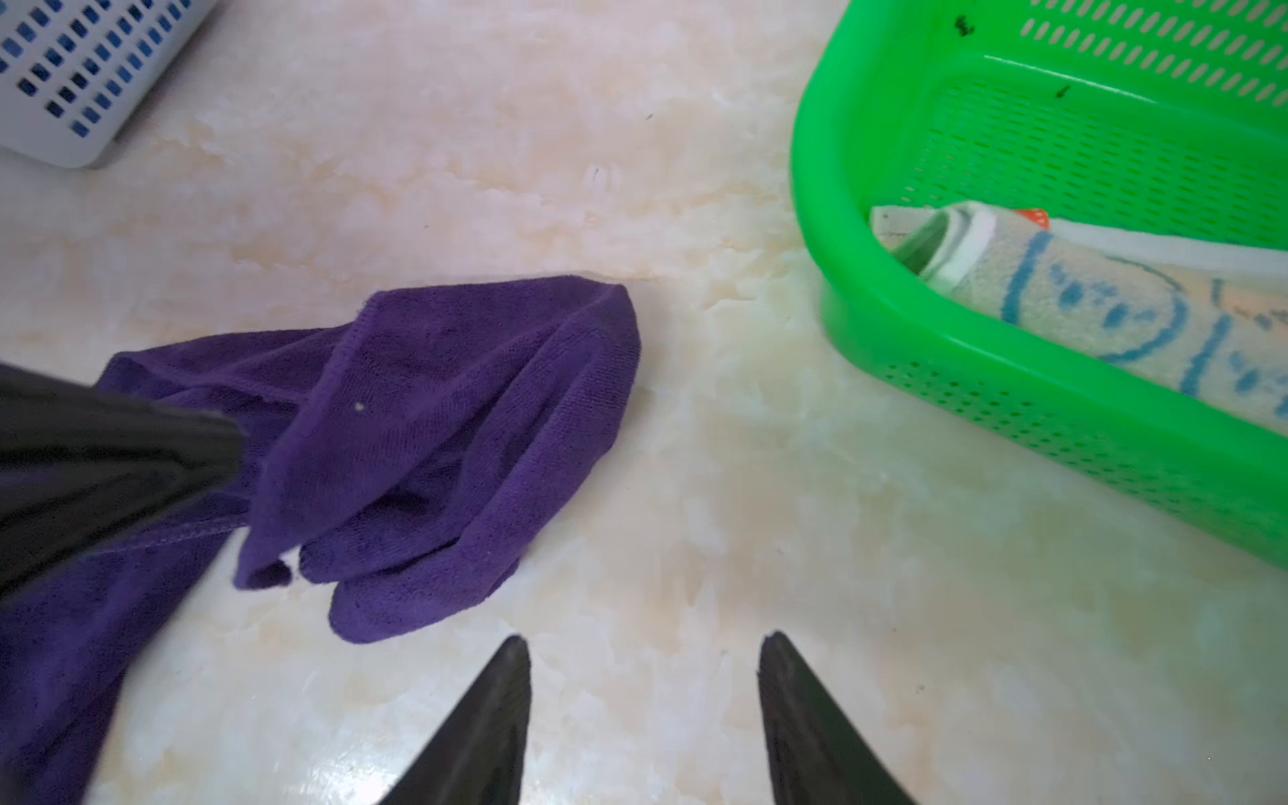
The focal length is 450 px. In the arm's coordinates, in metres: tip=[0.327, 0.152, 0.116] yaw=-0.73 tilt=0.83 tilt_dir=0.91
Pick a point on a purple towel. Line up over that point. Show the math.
Purple towel: pixel (431, 420)
Going straight down, the gripper lands at: (656, 621)
Offset right in the picture: about -0.081 m
Offset up in the picture: about 0.070 m
Picture right, in the arm's axes = (cos(yaw), sin(yaw)) = (cos(-0.73), sin(-0.73)) = (0.745, -0.667)
Picture up, in the arm's axes = (-sin(yaw), cos(yaw)) = (0.667, 0.745)
Move = offset right * picture right + offset up * picture up = -0.081 * (0.745, -0.667) + 0.070 * (0.667, 0.745) = (-0.014, 0.106) m
Target = tip + move = (0.327, 0.152) + (-0.014, 0.106) = (0.313, 0.258) m
Length of the move = sqrt((-0.014)^2 + 0.106^2) = 0.107 m
Already lined up (within 0.02 m)? 0.107 >= 0.02, so no
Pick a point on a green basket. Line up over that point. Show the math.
Green basket: pixel (1093, 110)
Going straight down, the gripper lands at: (656, 621)
Offset right in the picture: about 0.239 m
Offset up in the picture: about 0.233 m
Picture right, in the arm's axes = (cos(yaw), sin(yaw)) = (cos(-0.73), sin(-0.73)) = (0.745, -0.667)
Picture up, in the arm's axes = (-sin(yaw), cos(yaw)) = (0.667, 0.745)
Move = offset right * picture right + offset up * picture up = 0.239 * (0.745, -0.667) + 0.233 * (0.667, 0.745) = (0.333, 0.014) m
Target = tip + move = (0.327, 0.152) + (0.333, 0.014) = (0.660, 0.166) m
Length of the move = sqrt(0.333^2 + 0.014^2) = 0.333 m
Already lined up (within 0.02 m)? 0.333 >= 0.02, so no
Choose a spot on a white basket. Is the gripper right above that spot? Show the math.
White basket: pixel (109, 62)
Going straight down, the gripper lands at: (656, 621)
Offset right in the picture: about -0.317 m
Offset up in the picture: about 0.290 m
Picture right, in the arm's axes = (cos(yaw), sin(yaw)) = (cos(-0.73), sin(-0.73)) = (0.745, -0.667)
Picture up, in the arm's axes = (-sin(yaw), cos(yaw)) = (0.667, 0.745)
Move = offset right * picture right + offset up * picture up = -0.317 * (0.745, -0.667) + 0.290 * (0.667, 0.745) = (-0.043, 0.427) m
Target = tip + move = (0.327, 0.152) + (-0.043, 0.427) = (0.284, 0.579) m
Length of the move = sqrt((-0.043)^2 + 0.427^2) = 0.429 m
Lined up (within 0.02 m)? 0.429 >= 0.02, so no
